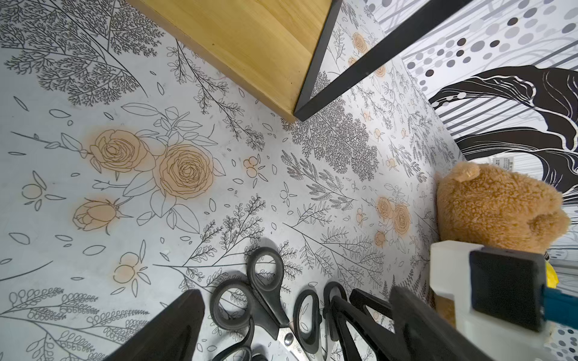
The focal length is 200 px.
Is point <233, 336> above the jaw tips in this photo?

no

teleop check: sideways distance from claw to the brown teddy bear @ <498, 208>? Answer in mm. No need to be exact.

273 right

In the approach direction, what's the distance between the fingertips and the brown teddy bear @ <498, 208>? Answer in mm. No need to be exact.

163

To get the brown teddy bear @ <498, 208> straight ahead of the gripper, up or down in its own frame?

down

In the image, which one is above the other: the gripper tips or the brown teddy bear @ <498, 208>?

the brown teddy bear @ <498, 208>

